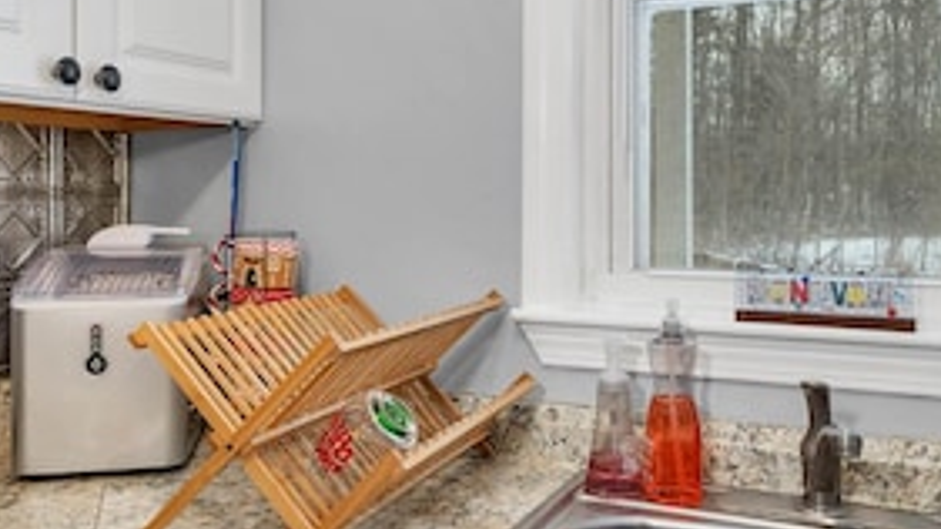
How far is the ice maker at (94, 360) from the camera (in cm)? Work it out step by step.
Opposite edges: (84, 244), (84, 476)
Actual size: about 33.0 cm
Apparent size = 476 - 244 = 232 px
Focal length: about 920 px
Distance = focal length * actual size / apparent size = 920 * 33.0 / 232 = 130.9 cm
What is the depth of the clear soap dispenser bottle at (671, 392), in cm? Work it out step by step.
Opposite edges: (674, 303), (674, 506)
Actual size: about 26.8 cm
Apparent size = 506 - 303 = 203 px
Distance = focal length * actual size / apparent size = 920 * 26.8 / 203 = 121.5 cm
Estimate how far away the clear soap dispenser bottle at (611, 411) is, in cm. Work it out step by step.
Opposite edges: (622, 345), (609, 497)
Actual size: about 20.5 cm
Apparent size = sqrt((622 - 609)^2 + (497 - 345)^2) = 153 px
Distance = focal length * actual size / apparent size = 920 * 20.5 / 153 = 123.3 cm
